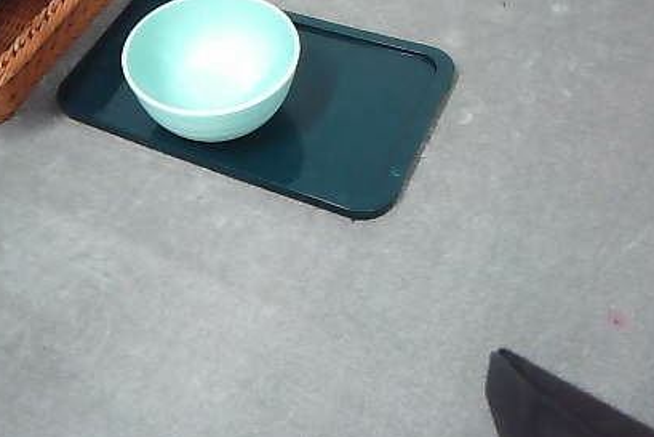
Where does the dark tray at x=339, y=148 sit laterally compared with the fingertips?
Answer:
Right 8.0cm
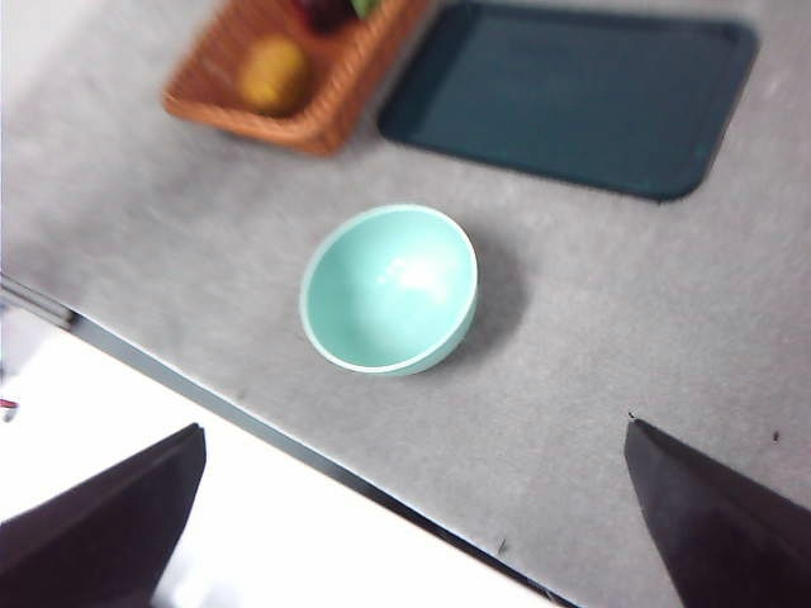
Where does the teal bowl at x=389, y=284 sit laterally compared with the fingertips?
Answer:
Left 2.0cm
